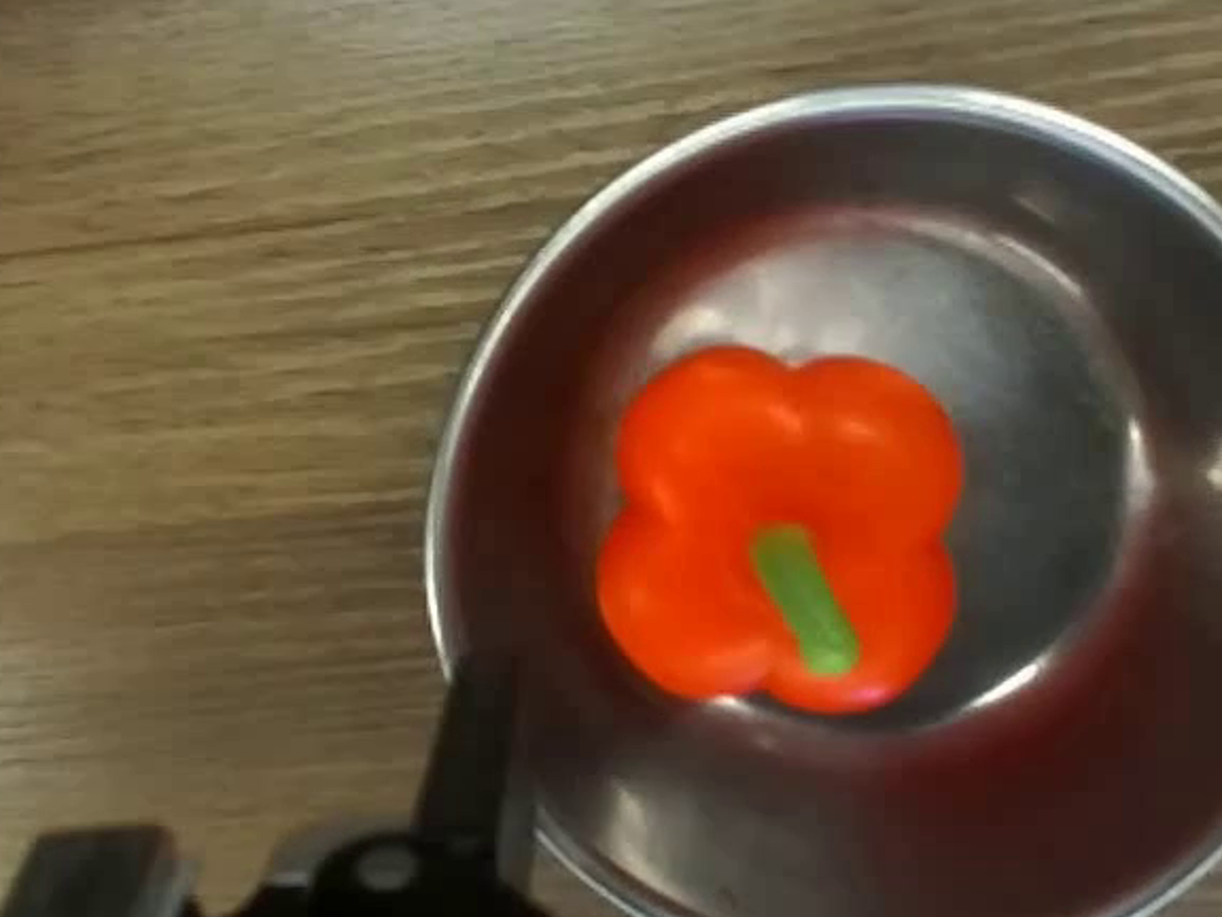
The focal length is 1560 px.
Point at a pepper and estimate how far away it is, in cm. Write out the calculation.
Location: (790, 465)
Edges: (618, 514), (942, 544)
Size in the image = √((942 − 618)² + (544 − 514)²) = 325 px
Real size ≈ 4.7 cm
Depth = focal length × real size / size in the image = 1560 × 4.7 / 325 = 22.6 cm
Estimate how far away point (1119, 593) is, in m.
0.234
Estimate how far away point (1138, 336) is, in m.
0.222
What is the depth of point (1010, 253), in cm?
22.8
